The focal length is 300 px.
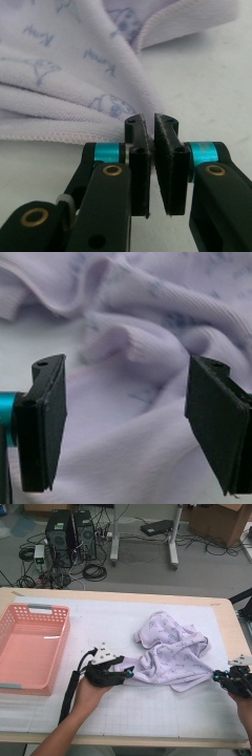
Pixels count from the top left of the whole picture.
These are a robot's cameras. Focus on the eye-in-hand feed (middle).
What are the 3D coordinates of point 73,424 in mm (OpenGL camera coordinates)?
(-29, -26, -164)

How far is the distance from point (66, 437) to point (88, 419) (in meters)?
0.017

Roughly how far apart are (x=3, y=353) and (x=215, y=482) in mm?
148

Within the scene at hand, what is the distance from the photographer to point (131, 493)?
0.434 feet

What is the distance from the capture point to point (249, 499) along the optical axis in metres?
0.157

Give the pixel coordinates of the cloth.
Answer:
(130, 427)

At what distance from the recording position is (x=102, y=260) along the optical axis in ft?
0.694

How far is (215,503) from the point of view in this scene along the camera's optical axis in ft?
0.499

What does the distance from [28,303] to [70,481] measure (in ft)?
0.499

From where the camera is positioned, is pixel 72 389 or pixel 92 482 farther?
pixel 72 389

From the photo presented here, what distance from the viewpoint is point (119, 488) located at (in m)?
0.133

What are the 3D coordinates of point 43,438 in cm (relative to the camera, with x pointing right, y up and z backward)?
(-1.9, -1.4, -6.9)

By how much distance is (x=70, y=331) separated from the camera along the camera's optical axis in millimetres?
218

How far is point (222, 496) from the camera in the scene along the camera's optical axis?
6.11 inches

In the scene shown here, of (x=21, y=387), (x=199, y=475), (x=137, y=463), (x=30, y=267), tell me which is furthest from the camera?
(x=30, y=267)

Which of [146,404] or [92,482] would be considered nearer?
[92,482]

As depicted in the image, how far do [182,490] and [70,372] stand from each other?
0.093 metres

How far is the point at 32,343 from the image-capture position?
0.662 feet
